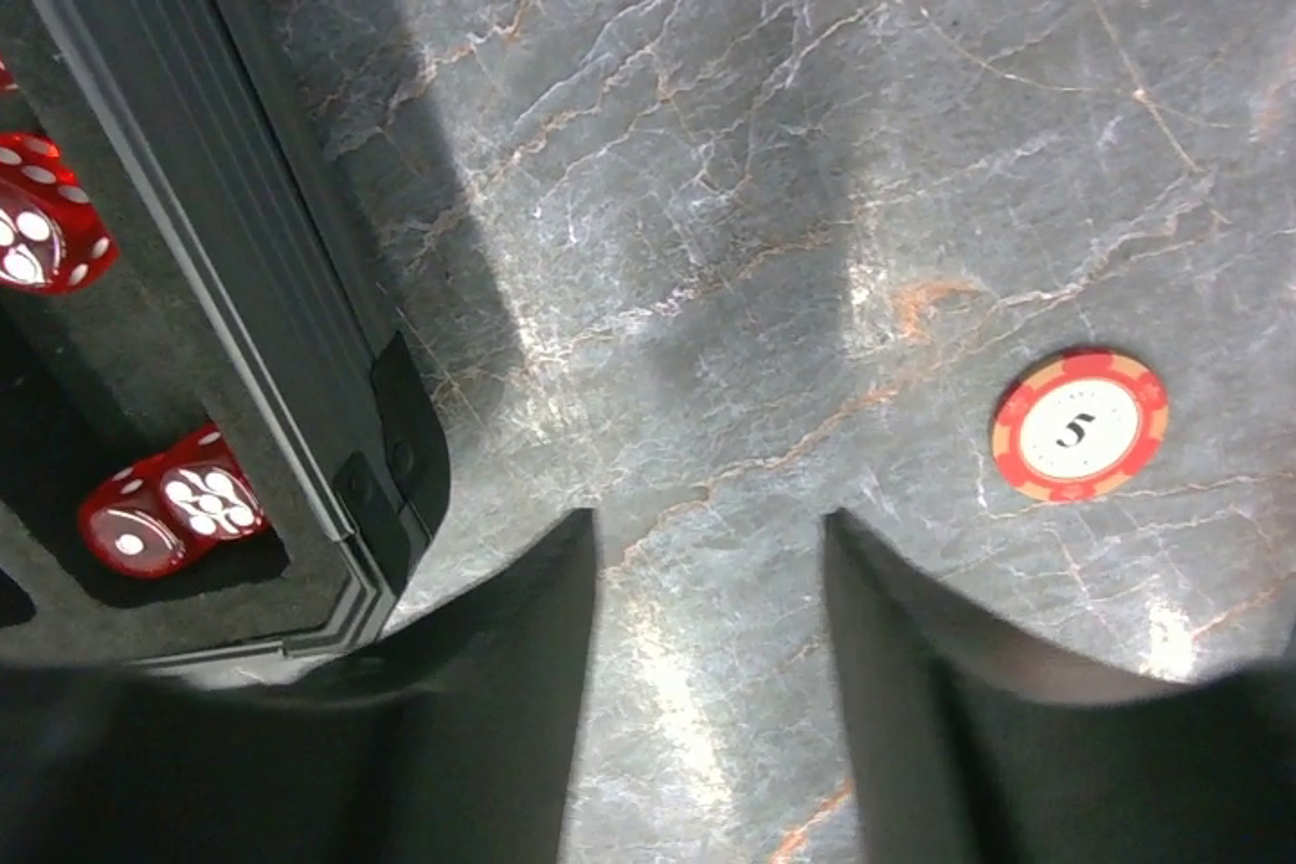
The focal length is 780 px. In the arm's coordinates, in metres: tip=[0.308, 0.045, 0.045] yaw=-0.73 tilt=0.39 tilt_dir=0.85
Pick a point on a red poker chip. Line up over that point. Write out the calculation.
Red poker chip: pixel (1079, 423)
Where the gripper would land: (712, 428)
Gap right in the picture ≈ 0.086 m
Gap up in the picture ≈ 0.001 m
Picture right, in the arm's axes = (cos(yaw), sin(yaw)) = (cos(-0.73), sin(-0.73)) = (0.745, -0.667)
Picture up, in the arm's axes = (-sin(yaw), cos(yaw)) = (0.667, 0.745)
Move = gap right × picture right + gap up × picture up = 0.086 × (0.745, -0.667) + 0.001 × (0.667, 0.745) = (0.065, -0.057) m
New position = tip + move = (0.308, 0.045) + (0.065, -0.057) = (0.373, -0.012) m
Distance to move = √(0.065² + (-0.057)²) = 0.086 m
Lined up already (within 0.02 m)? 0.086 ≥ 0.02, so no
